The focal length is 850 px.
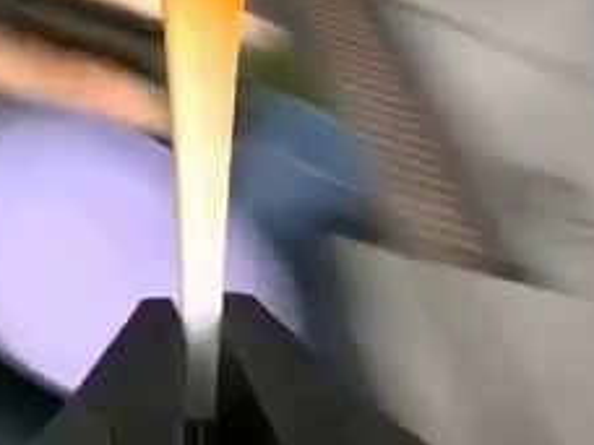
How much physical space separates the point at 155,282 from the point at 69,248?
68mm

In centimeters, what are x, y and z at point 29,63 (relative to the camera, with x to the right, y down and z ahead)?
(-22.8, -13.7, 69.3)

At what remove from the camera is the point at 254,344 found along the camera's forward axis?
0.09m

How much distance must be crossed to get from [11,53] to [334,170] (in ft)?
0.94

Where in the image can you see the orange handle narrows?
[194, 297]

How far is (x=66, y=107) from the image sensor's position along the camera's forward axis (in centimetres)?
65.9

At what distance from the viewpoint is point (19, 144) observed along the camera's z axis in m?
0.58

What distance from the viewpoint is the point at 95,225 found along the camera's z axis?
60.3cm

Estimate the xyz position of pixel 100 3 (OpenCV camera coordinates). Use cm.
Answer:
(-19.3, -21.6, 80.6)

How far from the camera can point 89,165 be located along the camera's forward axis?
63.3cm

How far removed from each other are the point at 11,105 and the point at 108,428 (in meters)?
0.60

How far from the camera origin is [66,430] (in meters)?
0.07

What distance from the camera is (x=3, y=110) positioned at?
61.0 centimetres

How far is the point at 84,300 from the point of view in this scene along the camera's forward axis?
0.55 metres
